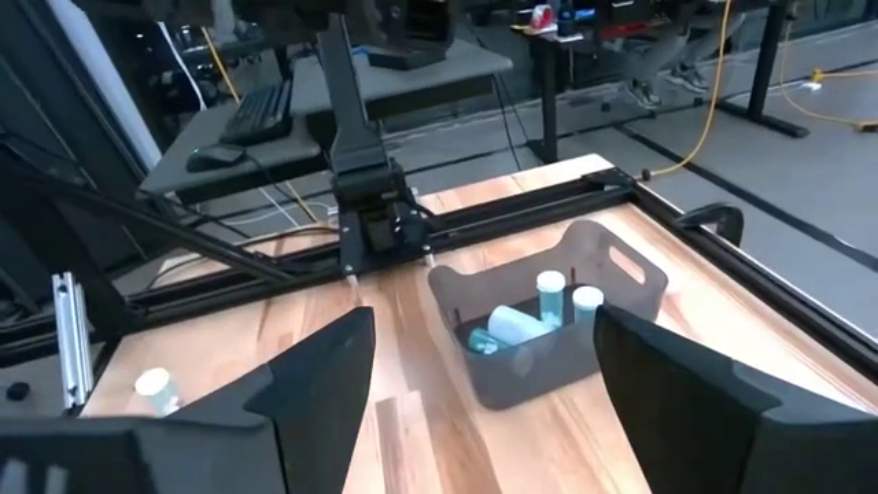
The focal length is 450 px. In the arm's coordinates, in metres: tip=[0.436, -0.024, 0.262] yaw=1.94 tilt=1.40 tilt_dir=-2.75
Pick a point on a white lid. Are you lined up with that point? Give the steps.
White lid: at (550, 280)
Going straight down, the gripper lands: below the picture
Error right in the picture: about 0.060 m
Error up in the picture: about 0.271 m
Picture right, in the arm's axes = (cos(yaw), sin(yaw)) = (cos(1.94), sin(1.94)) = (-0.361, 0.933)
Picture up, in the arm's axes = (-sin(yaw), cos(yaw)) = (-0.933, -0.361)
Move = error right * picture right + error up * picture up = 0.060 * (-0.361, 0.933) + 0.271 * (-0.933, -0.361) = (-0.275, -0.042) m
Target = tip + move = (0.436, -0.024) + (-0.275, -0.042) = (0.161, -0.066) m
Length of the move = sqrt((-0.275)^2 + (-0.042)^2) = 0.278 m
Lined up (within 0.02 m)? 0.278 >= 0.02, so no
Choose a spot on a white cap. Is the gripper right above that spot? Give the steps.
White cap: at (154, 379)
Going straight down, the gripper lands: below the picture
Error right in the picture: about -0.318 m
Error up in the picture: about 0.206 m
Picture right, in the arm's axes = (cos(yaw), sin(yaw)) = (cos(1.94), sin(1.94)) = (-0.361, 0.933)
Picture up, in the arm's axes = (-sin(yaw), cos(yaw)) = (-0.933, -0.361)
Move = error right * picture right + error up * picture up = -0.318 * (-0.361, 0.933) + 0.206 * (-0.933, -0.361) = (-0.077, -0.371) m
Target = tip + move = (0.436, -0.024) + (-0.077, -0.371) = (0.359, -0.395) m
Length of the move = sqrt((-0.077)^2 + (-0.371)^2) = 0.379 m
Lined up (within 0.02 m)? 0.379 >= 0.02, so no
